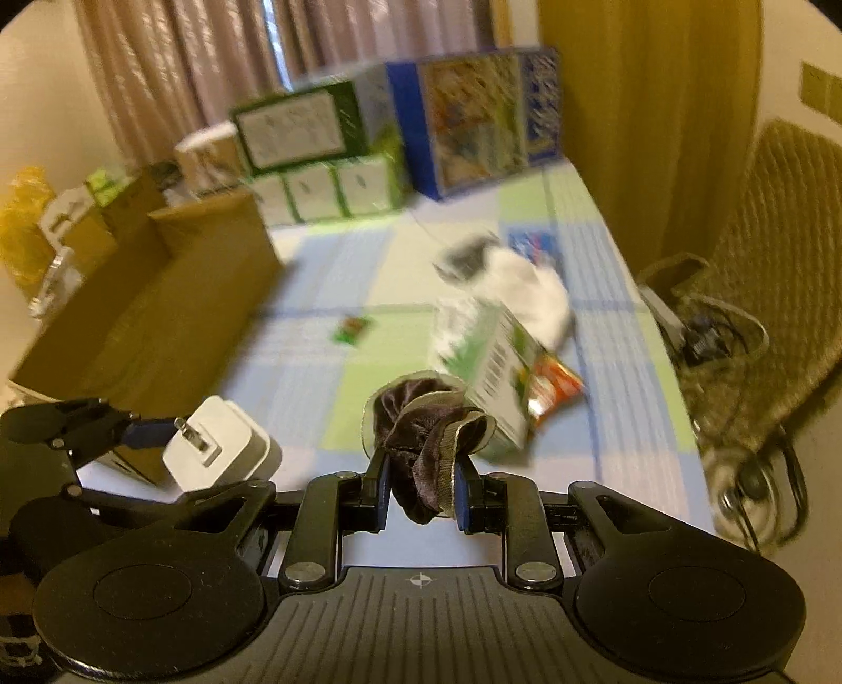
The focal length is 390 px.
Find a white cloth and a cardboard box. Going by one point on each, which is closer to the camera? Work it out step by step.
White cloth: pixel (533, 293), depth ≈ 35.4 cm
Cardboard box: pixel (147, 333), depth ≈ 29.3 cm
Depths: 29.3 < 35.4
Answer: cardboard box
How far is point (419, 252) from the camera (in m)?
0.49
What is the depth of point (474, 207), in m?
0.55
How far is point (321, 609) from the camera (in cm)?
4.9
